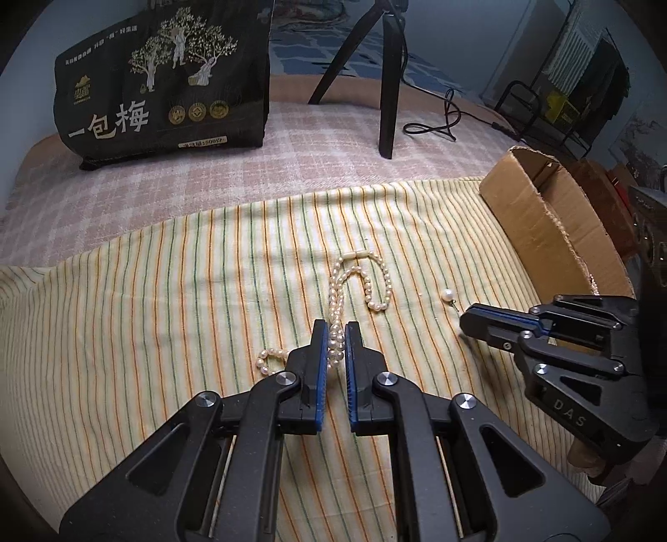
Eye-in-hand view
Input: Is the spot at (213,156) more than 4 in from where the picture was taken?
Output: yes
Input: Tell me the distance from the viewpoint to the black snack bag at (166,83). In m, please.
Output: 0.138 m
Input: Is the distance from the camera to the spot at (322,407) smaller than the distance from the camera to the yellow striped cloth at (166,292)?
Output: yes
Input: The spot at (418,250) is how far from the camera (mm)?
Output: 183 mm
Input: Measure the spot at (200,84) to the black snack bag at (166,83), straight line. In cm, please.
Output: 3.2 cm
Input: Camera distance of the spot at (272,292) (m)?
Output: 0.149 m
